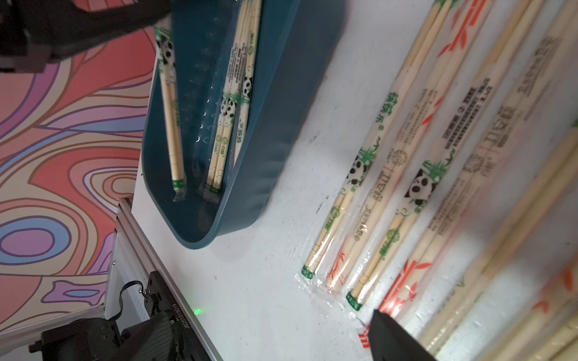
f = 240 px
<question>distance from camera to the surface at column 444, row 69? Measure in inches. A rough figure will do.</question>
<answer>about 6 in</answer>
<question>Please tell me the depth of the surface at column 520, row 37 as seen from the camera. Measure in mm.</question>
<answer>about 130 mm</answer>
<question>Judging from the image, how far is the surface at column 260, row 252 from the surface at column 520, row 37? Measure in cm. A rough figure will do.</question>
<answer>about 22 cm</answer>
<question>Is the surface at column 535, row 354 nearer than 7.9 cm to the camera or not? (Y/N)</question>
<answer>N</answer>
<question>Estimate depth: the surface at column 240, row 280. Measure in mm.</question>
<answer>about 254 mm</answer>
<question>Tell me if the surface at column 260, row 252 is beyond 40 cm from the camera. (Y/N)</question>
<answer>N</answer>
